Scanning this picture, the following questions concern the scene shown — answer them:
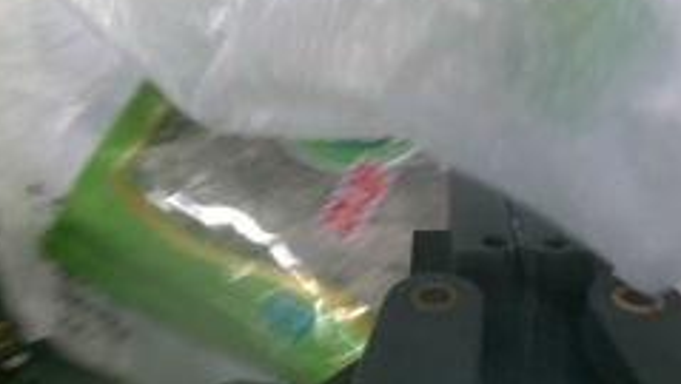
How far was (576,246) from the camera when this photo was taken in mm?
80

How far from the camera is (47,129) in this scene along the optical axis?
0.212 metres

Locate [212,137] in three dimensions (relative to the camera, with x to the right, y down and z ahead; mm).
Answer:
(-29, -13, 151)

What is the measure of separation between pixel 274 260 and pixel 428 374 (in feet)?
0.244

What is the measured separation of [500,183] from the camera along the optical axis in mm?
100

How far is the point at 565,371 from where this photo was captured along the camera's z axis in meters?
0.079

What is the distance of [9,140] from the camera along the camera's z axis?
213 mm

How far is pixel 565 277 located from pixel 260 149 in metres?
0.084

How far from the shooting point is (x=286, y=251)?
0.433 feet

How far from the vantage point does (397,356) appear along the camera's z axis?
63 millimetres

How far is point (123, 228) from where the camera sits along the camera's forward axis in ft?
0.460

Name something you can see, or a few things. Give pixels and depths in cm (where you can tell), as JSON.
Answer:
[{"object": "bag", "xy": [639, 106]}, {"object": "green packet", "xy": [223, 234], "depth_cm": 13.8}]

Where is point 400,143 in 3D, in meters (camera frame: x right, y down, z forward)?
(0.013, -0.010, 0.131)
